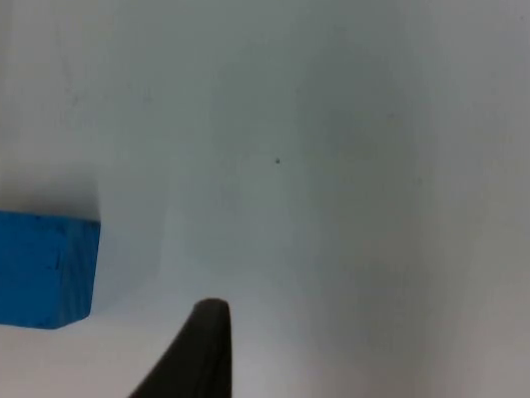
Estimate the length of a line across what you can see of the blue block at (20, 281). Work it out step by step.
Real size ≈ 4.7 cm
Edges: (15, 324), (28, 215)
Apparent size = √((28 − 15)² + (324 − 215)²) = 110 px
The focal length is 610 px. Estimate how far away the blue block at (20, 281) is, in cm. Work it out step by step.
Distance from the camera = focal length × real size / apparent size = 610 × 4.7 / 110 = 26.1 cm
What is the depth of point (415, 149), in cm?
31.6
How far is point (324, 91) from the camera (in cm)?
32.2
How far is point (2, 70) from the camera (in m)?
0.33
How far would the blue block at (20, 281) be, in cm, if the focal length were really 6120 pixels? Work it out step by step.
Distance from the camera = focal length × real size / apparent size = 6120 × 4.7 / 110 = 261.5 cm
